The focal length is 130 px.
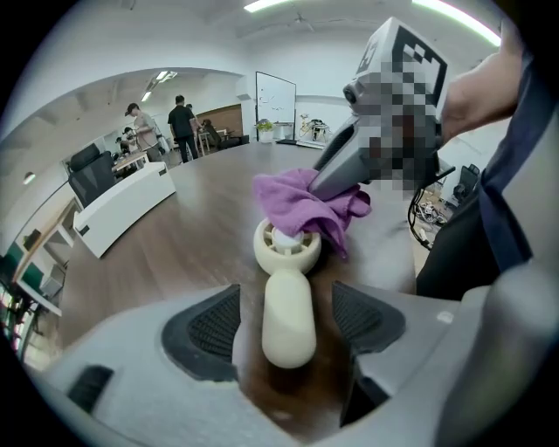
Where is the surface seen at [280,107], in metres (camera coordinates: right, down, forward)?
(-0.071, -2.251, 2.149)

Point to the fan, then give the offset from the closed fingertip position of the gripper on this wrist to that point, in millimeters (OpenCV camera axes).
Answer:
(288,251), offset (-4, -24, 14)

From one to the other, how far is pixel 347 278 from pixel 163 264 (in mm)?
240

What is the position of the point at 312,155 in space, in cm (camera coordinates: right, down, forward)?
(12.0, -28.2, 53.1)

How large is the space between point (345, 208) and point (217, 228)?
0.606 feet

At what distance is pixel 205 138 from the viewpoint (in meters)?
3.494

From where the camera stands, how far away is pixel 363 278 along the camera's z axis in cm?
13.6

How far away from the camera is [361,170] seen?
0.348 feet

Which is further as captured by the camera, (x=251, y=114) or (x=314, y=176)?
(x=251, y=114)

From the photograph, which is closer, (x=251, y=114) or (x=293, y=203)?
(x=293, y=203)

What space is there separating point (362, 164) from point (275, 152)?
54.9 centimetres

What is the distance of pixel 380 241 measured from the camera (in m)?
0.178

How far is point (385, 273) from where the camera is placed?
0.138 metres

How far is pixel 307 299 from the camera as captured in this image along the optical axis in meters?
0.086

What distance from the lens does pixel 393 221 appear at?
21.5 cm

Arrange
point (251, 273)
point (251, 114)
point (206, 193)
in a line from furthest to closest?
point (251, 114) > point (206, 193) > point (251, 273)

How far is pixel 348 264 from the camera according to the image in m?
0.151

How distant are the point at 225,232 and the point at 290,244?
115 millimetres
